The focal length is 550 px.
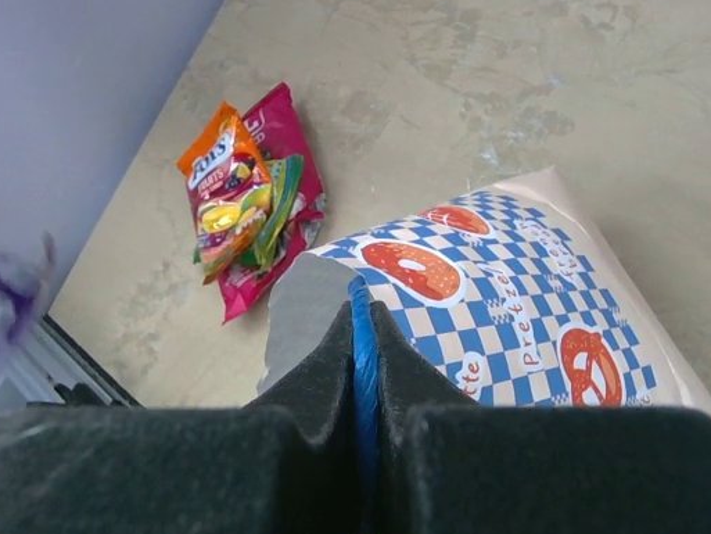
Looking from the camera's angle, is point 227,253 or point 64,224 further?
point 64,224

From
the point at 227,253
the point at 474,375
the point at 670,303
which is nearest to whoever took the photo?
the point at 474,375

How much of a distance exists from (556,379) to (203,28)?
2.813ft

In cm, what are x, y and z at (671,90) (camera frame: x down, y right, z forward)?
(-17.0, 30.6, 51.0)

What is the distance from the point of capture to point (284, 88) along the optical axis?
0.691m

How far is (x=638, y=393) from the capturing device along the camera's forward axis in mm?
246

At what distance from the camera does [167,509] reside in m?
0.031

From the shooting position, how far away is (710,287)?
0.455m

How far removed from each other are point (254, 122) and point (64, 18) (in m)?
0.310

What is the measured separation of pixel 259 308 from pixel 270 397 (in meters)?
0.592

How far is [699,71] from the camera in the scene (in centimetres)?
50.2

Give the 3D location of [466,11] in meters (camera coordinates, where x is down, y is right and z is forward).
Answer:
(-0.307, 0.134, 0.641)

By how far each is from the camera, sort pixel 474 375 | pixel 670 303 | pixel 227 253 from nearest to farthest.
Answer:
pixel 474 375, pixel 670 303, pixel 227 253

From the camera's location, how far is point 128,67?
0.816 metres

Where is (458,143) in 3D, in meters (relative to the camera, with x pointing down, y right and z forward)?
(-0.137, 0.114, 0.601)

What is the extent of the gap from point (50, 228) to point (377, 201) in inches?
20.66

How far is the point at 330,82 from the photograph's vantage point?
2.329 ft

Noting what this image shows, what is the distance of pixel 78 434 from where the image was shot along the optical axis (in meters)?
0.034

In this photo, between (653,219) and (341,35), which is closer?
(653,219)

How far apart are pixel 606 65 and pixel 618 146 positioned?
9.3cm

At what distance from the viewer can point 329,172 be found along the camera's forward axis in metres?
0.670

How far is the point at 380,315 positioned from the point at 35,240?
839mm

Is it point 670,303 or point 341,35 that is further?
point 341,35
